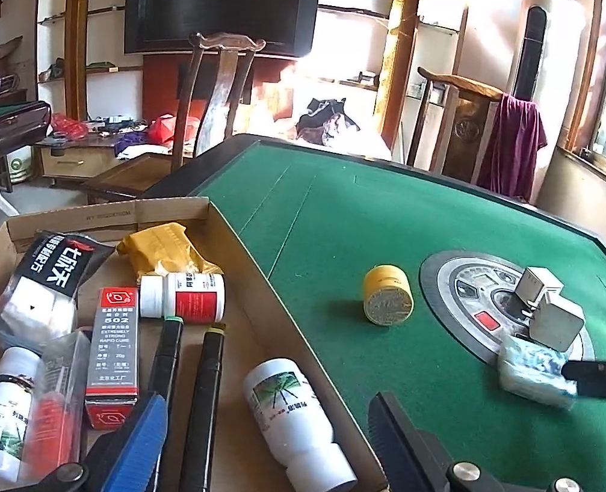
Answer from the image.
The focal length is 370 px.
What depth would a depth sensor at the camera report for point (x=380, y=284) in cm? Leave out the unit. 28.1
Distance of point (x=226, y=233) from the lens in cm? Leave out the unit. 30.9
If you measured straight from point (x=463, y=107) to point (x=226, y=233) with a ruler, what would you get in cm? Leave out the unit. 124.5
Given point (x=585, y=327) and point (x=353, y=124), return the one closer to the camera. point (x=585, y=327)
whether point (x=463, y=107) is farther from the viewer than point (x=454, y=314)
(Y/N) Y
How far off is point (x=428, y=378) from whoever took this picture in cm? Leave out the unit. 24.9
